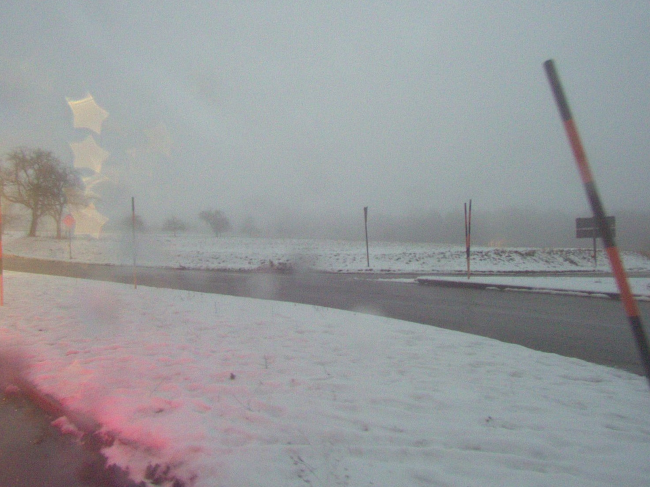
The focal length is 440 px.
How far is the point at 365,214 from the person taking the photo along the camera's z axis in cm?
2136

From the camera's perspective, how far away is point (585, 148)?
7.57 feet

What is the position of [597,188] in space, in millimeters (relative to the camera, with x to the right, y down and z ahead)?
(1316, -263, 2251)

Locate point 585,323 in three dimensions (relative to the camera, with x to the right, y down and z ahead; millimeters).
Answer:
(4314, 1294, 7738)

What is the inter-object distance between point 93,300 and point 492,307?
8.00 meters

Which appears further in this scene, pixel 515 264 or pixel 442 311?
pixel 515 264

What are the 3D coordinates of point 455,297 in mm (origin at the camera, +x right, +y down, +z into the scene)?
(2972, 1198, 10382)

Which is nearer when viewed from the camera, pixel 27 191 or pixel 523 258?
pixel 523 258

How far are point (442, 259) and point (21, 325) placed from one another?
67.1ft

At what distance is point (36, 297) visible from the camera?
8.95m

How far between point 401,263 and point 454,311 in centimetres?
1477

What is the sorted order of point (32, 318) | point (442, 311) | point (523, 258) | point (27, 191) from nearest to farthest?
point (32, 318) < point (442, 311) < point (523, 258) < point (27, 191)

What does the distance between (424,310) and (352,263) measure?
1406cm

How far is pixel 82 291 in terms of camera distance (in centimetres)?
973

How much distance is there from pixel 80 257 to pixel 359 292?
2551 cm

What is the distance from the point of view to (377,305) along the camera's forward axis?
935 cm

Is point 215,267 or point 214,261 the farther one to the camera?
point 214,261

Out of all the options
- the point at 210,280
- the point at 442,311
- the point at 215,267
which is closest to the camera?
the point at 442,311

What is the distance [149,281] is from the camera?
48.2 feet

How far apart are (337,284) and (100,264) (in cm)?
1695

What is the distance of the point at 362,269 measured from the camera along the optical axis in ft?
65.7

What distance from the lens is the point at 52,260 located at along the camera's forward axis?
26973 millimetres

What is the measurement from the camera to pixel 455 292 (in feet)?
37.1
